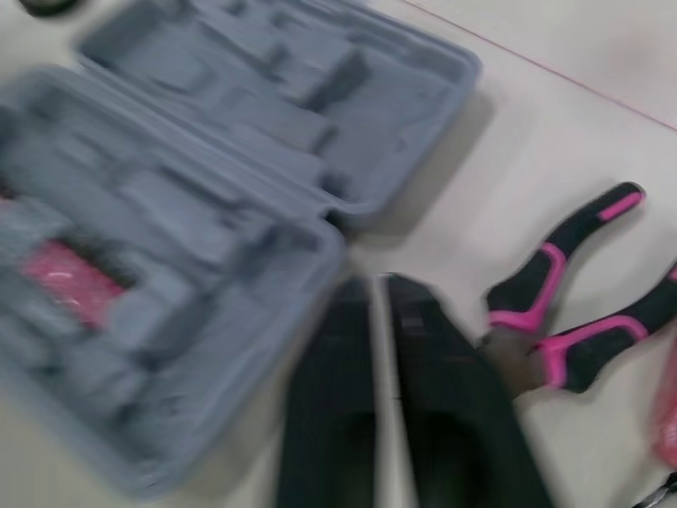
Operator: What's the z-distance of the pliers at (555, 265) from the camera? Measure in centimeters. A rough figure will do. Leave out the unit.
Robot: 19
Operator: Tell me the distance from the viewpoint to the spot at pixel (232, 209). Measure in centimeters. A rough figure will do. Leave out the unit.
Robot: 21
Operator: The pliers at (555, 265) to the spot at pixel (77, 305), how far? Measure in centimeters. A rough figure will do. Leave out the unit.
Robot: 22
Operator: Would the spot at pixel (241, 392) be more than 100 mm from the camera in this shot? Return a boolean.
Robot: true
